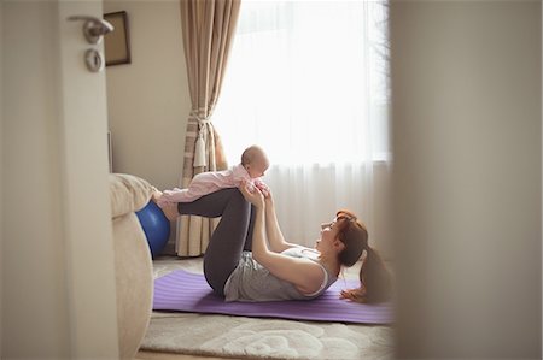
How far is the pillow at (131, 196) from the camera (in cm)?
107.9
